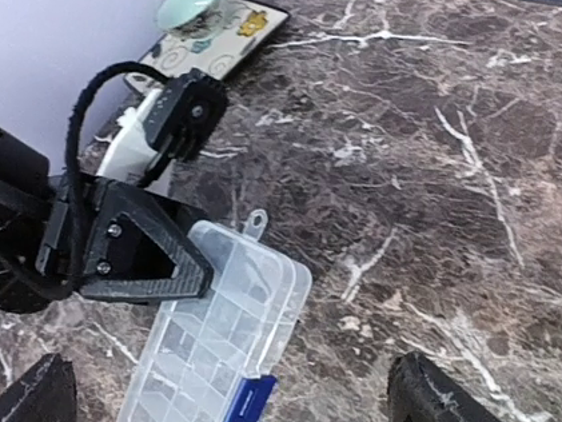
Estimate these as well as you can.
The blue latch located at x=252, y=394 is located 91 mm from the end effector's fingertips.
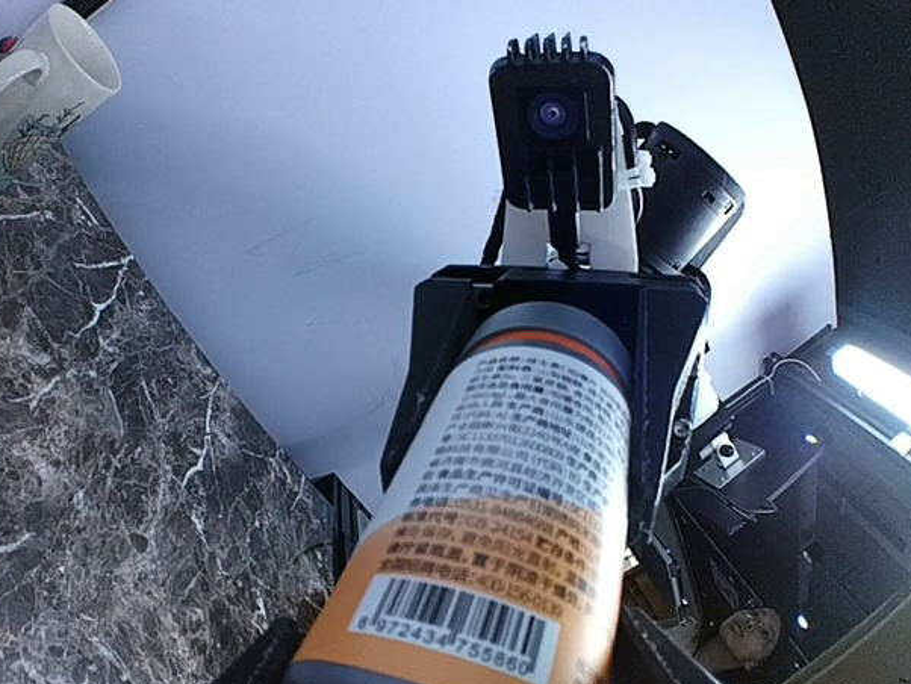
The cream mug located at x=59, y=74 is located 393 mm from the end effector's fingertips.
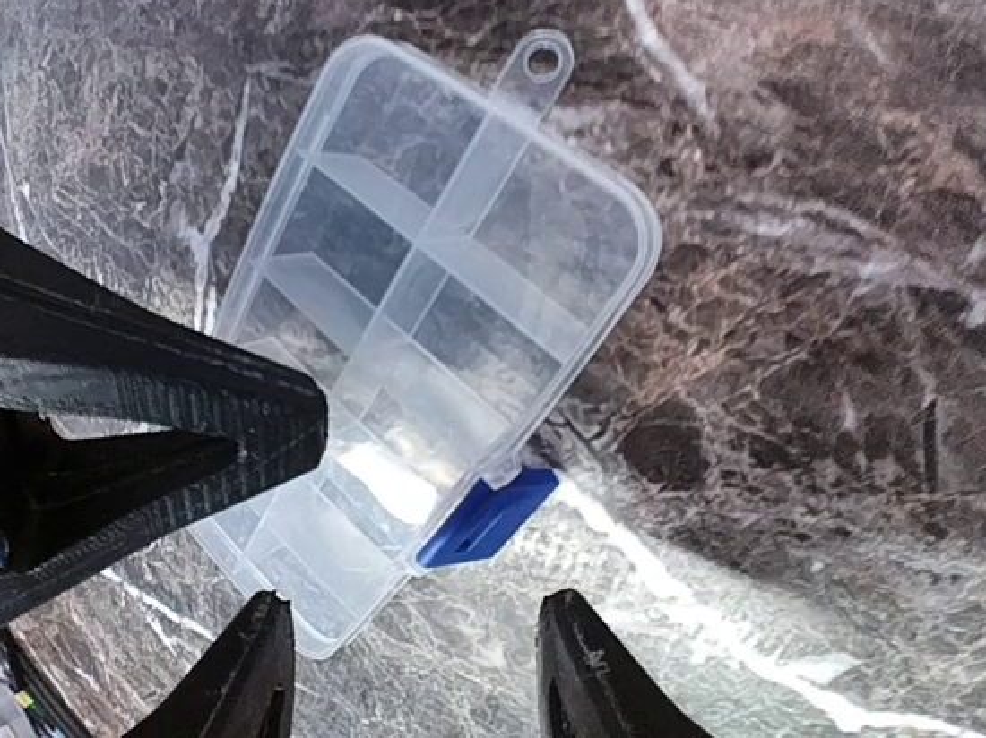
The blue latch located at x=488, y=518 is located 25 mm from the end effector's fingertips.
